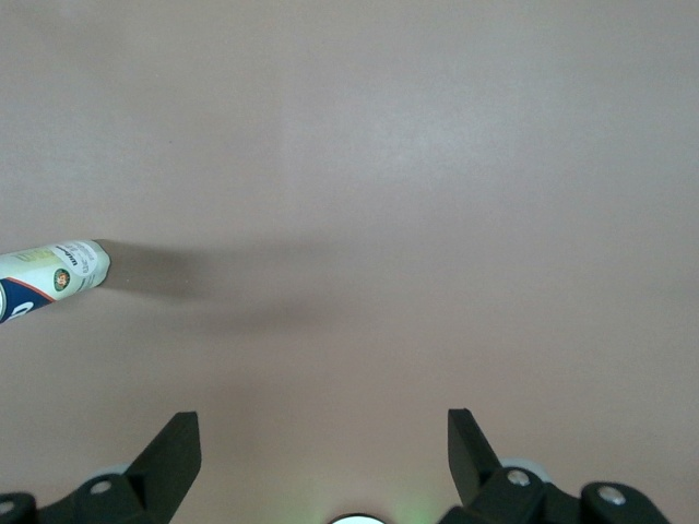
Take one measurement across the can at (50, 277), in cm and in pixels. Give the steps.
Actual size: about 6.9 cm
Opposite edges: (40, 246), (58, 299)
Size in the image = sqrt((58 - 40)^2 + (299 - 246)^2) = 56 px
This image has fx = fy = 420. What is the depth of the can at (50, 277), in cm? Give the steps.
Distance = focal length * actual size / size in the image = 420 * 6.9 / 56 = 51.8 cm
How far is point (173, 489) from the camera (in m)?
0.13
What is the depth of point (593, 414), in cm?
67.9
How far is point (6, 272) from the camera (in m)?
0.44
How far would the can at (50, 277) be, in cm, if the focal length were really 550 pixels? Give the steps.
Distance = focal length * actual size / size in the image = 550 * 6.9 / 56 = 67.8 cm
